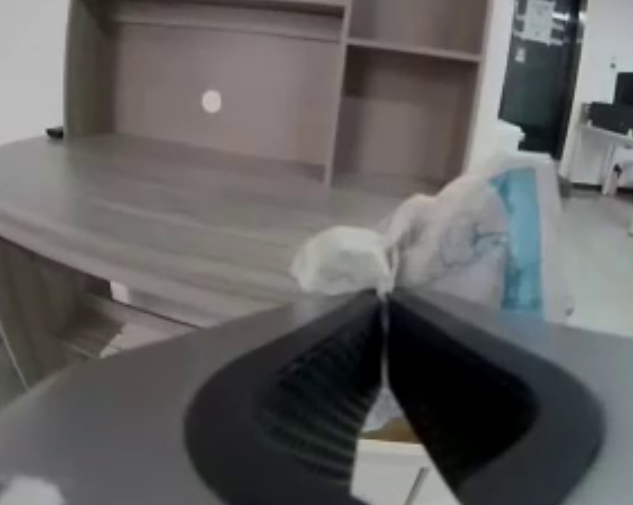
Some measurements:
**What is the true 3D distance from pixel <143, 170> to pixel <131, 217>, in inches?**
7.6

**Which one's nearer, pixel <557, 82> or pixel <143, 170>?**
pixel <143, 170>

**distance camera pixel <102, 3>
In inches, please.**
22.8

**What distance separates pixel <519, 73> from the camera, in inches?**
103.6

